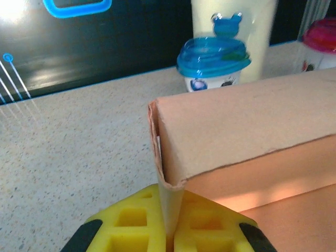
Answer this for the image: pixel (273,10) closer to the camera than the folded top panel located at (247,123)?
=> No.
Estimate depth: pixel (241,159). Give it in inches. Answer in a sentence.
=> From the viewpoint of this photo, pixel (241,159) is 2.1 inches away.
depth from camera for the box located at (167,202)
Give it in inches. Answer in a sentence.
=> From the lens, the box located at (167,202) is about 2.0 inches away.
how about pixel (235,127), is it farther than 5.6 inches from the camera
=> No.
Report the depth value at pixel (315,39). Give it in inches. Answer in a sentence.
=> The picture puts pixel (315,39) at a depth of 10.8 inches.
